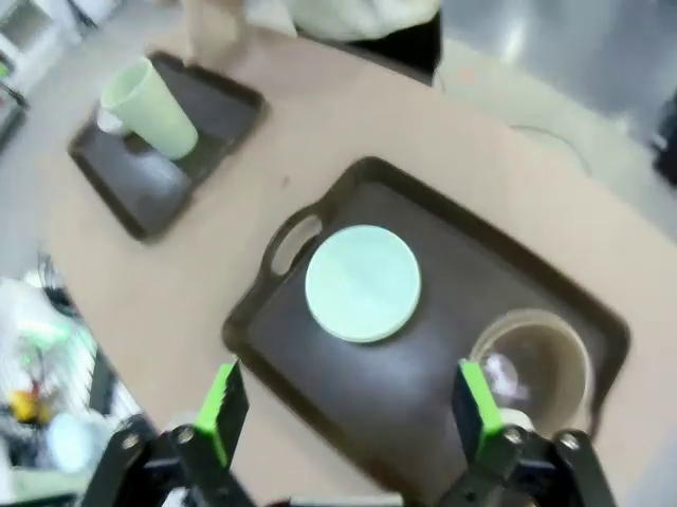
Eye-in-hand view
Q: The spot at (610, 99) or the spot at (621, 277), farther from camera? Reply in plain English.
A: Ranking the spot at (610, 99) and the spot at (621, 277) by depth, the farther comes out as the spot at (610, 99).
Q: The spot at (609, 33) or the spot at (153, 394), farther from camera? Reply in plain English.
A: Ranking the spot at (609, 33) and the spot at (153, 394) by depth, the farther comes out as the spot at (609, 33).
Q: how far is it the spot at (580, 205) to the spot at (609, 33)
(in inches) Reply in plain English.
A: The 3D distance between the spot at (580, 205) and the spot at (609, 33) comes to 72.2in.
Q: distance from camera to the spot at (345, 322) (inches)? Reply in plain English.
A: The depth of the spot at (345, 322) is 14.6in.
